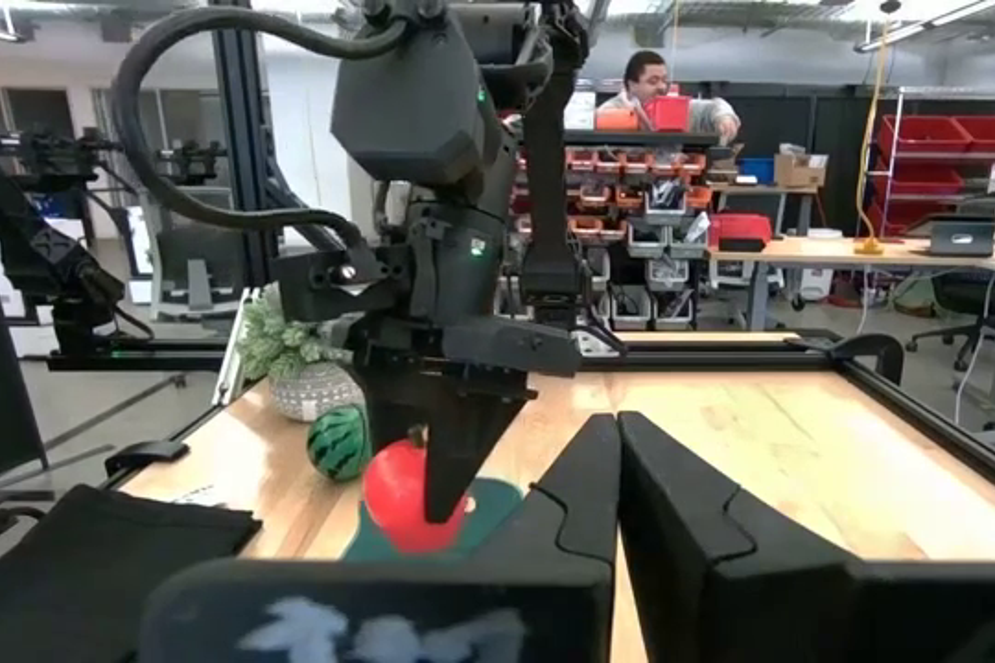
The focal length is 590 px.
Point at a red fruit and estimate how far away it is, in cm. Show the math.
Position in the image: (395, 476)
Opposite edges: (374, 458), (449, 544)
Size in the image = √((449 − 374)² + (544 − 458)²) = 114 px
Actual size ≈ 6.5 cm
Distance from the camera = focal length × actual size / size in the image = 590 × 6.5 / 114 = 33.6 cm
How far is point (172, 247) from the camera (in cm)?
317.4
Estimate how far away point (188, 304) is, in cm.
310.8
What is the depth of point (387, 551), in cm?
33.4
